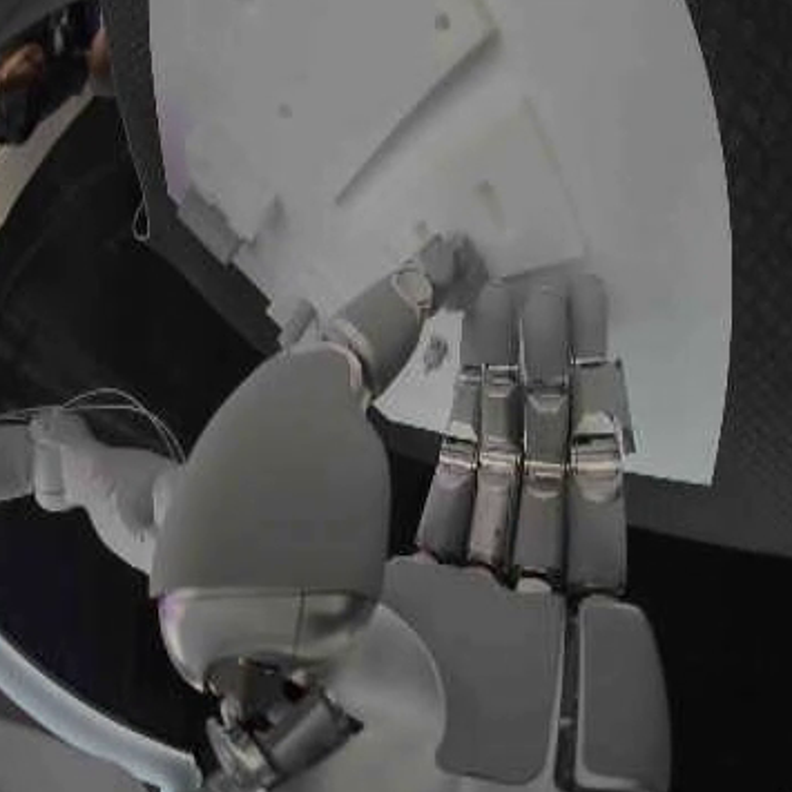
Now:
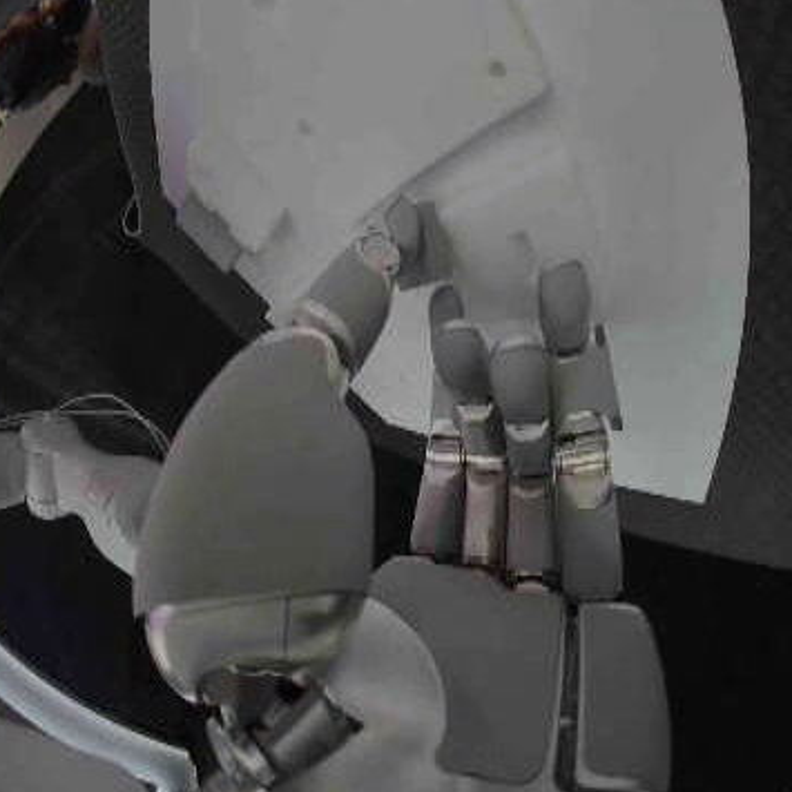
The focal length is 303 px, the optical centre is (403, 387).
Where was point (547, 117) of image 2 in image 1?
[498, 65]
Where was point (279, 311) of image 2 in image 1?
[279, 304]
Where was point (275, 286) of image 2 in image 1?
[273, 278]
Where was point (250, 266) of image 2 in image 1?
[248, 258]
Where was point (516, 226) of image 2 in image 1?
[480, 178]
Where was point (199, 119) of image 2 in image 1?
[197, 116]
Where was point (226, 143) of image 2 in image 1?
[220, 137]
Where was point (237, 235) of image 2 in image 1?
[234, 226]
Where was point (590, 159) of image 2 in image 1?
[544, 99]
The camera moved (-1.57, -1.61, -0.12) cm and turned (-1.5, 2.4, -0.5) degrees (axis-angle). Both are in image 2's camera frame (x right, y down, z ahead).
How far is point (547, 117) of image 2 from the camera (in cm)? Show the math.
Match in image 1: (498, 65)
Lens distortion: too large to triangulate
Depth ≈ 6.9 cm
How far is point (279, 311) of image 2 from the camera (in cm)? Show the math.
Match in image 1: (279, 304)
Lens distortion: too large to triangulate
Depth ≈ 29.8 cm
